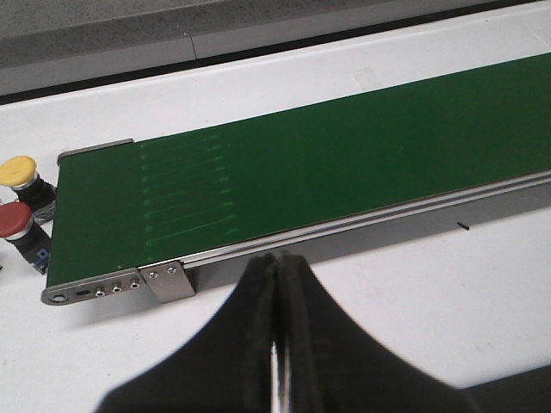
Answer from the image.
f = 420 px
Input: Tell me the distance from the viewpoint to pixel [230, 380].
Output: ~6.3cm
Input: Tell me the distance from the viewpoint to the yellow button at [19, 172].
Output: ~42.1cm
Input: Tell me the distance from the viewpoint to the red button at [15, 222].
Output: ~38.3cm
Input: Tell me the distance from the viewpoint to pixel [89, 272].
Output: ~35.1cm
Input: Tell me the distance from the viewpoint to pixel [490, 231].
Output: ~42.8cm
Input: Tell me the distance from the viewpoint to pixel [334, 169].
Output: ~40.0cm
